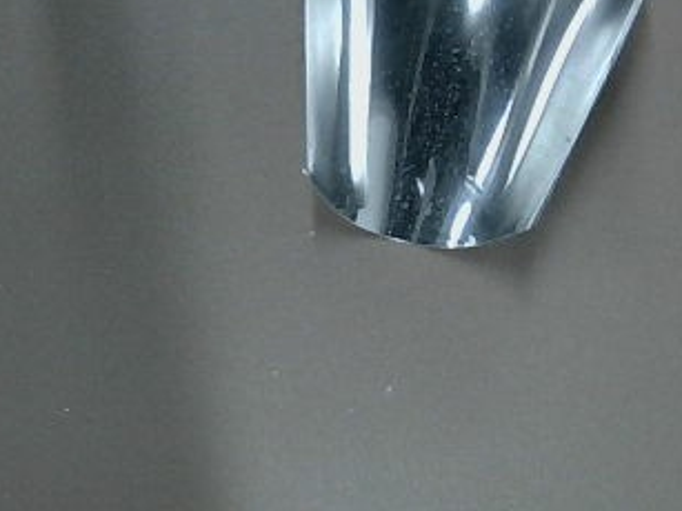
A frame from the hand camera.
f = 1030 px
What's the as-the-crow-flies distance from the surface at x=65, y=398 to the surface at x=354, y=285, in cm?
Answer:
9.8
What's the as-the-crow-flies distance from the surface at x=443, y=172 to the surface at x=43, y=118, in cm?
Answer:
12.4
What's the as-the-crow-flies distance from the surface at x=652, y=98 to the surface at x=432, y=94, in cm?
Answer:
7.2
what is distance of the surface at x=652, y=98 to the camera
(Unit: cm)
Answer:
32.1
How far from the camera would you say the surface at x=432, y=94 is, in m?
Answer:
0.302
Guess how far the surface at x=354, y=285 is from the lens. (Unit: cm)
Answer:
32.2
